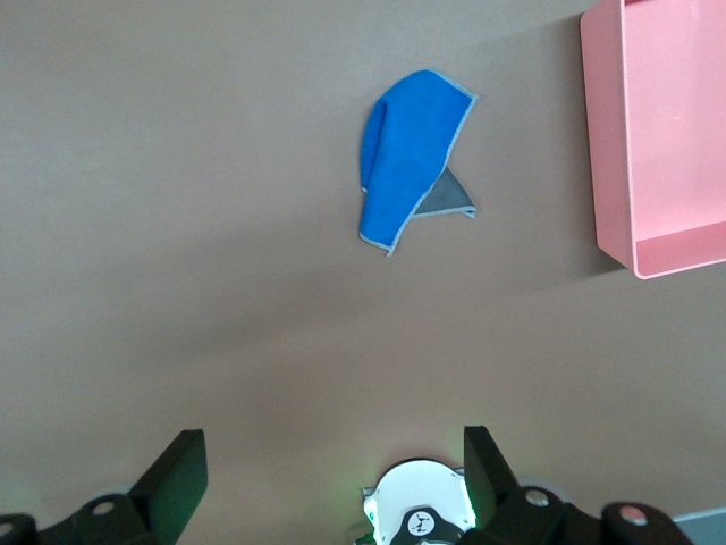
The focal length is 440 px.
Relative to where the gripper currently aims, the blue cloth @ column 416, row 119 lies 76 millimetres right and 202 millimetres up.
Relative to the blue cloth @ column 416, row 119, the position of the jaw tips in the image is lower.
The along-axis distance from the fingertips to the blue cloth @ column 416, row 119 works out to 390 millimetres.
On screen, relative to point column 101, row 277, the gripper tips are lower.
